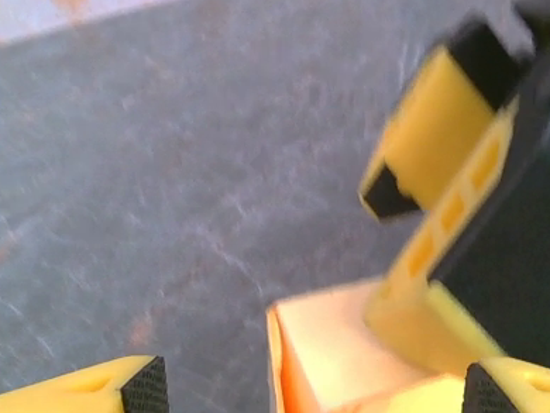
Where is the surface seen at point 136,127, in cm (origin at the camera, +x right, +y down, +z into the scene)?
(-9.8, -5.6, 39.9)

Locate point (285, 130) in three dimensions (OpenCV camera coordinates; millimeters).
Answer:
(8, -55, 396)

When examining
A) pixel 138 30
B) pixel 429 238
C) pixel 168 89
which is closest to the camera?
pixel 429 238

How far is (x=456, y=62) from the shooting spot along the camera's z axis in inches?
7.06

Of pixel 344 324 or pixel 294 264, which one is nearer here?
pixel 344 324

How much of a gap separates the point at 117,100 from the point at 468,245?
370mm

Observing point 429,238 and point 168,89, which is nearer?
point 429,238

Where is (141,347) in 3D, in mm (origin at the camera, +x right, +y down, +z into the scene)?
(-62, 66, 267)

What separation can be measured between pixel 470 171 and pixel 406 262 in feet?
0.083

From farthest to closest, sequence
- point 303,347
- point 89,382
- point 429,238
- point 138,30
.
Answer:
point 138,30 → point 303,347 → point 429,238 → point 89,382

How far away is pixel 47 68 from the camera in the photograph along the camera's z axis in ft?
1.509

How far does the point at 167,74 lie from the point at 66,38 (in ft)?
0.382

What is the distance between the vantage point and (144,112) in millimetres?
413

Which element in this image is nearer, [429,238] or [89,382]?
[89,382]

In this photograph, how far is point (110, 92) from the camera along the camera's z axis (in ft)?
1.419

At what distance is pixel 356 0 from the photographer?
57.1 cm

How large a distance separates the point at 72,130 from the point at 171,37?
156mm

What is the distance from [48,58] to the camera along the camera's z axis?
1.551 ft

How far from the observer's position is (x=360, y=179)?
35.6 cm

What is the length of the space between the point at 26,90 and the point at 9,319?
220 mm

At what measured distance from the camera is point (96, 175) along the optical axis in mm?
360

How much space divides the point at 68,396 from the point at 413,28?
0.514 m

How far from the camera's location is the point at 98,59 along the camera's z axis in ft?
1.545
